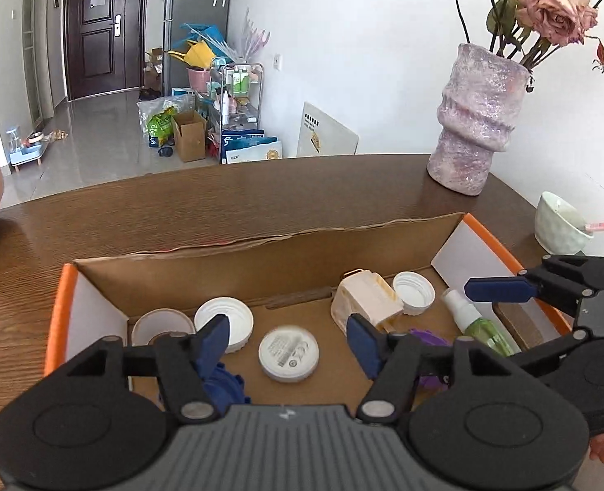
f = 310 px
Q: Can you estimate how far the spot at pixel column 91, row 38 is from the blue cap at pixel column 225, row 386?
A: I get 4518 millimetres.
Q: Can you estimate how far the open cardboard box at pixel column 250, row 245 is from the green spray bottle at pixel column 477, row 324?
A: I get 187 millimetres.
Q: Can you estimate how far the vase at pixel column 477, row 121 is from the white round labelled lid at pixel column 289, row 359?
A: I get 410 millimetres.
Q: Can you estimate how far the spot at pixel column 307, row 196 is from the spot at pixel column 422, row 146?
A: I get 581 millimetres.
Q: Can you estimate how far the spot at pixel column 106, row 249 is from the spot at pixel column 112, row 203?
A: I get 80 millimetres.
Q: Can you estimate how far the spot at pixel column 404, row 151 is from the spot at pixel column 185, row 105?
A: I get 1936 millimetres.
